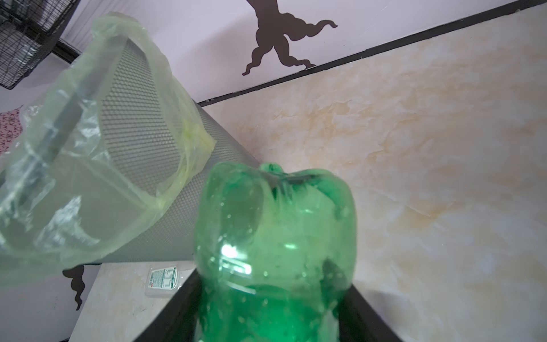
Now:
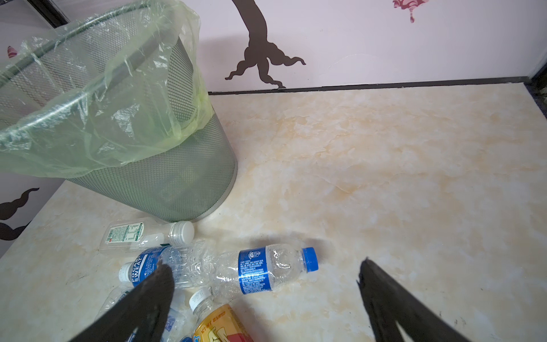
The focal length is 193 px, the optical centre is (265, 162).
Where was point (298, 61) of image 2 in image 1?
[326, 24]
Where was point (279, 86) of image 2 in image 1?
[306, 66]
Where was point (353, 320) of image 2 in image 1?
out of view
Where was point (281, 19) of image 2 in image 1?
out of view
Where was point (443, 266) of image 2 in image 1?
out of view
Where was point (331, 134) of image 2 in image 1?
[389, 122]
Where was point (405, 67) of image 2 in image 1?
out of view
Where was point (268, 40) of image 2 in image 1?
[281, 11]
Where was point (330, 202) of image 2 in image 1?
[400, 232]
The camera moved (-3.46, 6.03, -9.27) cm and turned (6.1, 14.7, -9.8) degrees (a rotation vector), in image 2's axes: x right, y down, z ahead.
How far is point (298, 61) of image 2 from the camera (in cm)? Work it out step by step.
In image 1: (326, 24)
Lens distortion: small, but non-square pixels can throw off triangulation
Estimated depth ~ 51.5 cm
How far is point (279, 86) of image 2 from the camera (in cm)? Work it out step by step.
In image 1: (306, 66)
Lens distortion: small, but non-square pixels can throw off triangulation
Estimated depth ~ 58.1 cm
